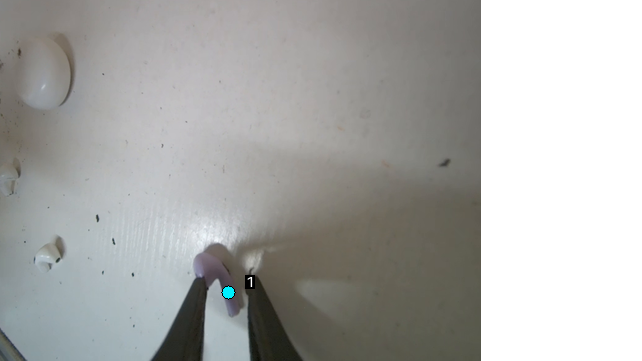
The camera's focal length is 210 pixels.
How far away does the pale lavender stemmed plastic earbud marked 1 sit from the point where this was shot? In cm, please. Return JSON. {"result_cm": 10.4}
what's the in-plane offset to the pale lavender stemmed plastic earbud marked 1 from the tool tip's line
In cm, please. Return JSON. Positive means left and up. {"left_cm": -0.3, "up_cm": -1.1}
